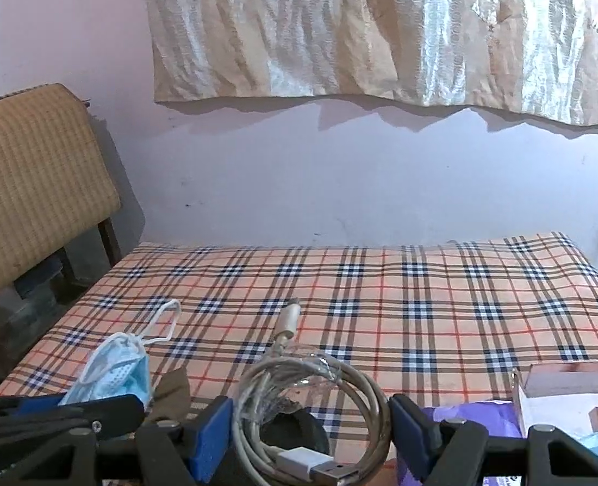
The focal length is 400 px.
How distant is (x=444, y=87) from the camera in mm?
910

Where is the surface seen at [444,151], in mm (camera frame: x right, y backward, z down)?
(375, -1001, -250)

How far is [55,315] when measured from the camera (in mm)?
1454

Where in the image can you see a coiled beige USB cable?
[312,416]

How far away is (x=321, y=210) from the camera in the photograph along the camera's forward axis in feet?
3.79

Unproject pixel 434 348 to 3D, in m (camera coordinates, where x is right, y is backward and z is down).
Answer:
(0.158, -0.442, 0.119)

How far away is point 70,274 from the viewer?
1.43 metres

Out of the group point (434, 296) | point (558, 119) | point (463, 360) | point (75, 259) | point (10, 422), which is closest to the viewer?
point (10, 422)

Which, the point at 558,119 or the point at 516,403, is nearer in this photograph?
the point at 516,403

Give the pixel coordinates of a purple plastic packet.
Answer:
(491, 415)

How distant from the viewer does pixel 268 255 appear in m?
0.70

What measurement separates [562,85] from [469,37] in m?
0.27

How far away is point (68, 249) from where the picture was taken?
4.642 feet

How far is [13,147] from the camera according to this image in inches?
31.88

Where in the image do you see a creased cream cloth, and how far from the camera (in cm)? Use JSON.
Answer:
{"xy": [388, 13], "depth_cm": 86.4}

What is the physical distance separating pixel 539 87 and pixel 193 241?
112.2 cm

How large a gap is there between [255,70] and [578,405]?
0.98 m

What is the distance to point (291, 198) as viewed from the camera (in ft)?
3.82

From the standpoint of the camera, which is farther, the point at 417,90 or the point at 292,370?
the point at 417,90

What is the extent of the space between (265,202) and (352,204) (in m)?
0.25
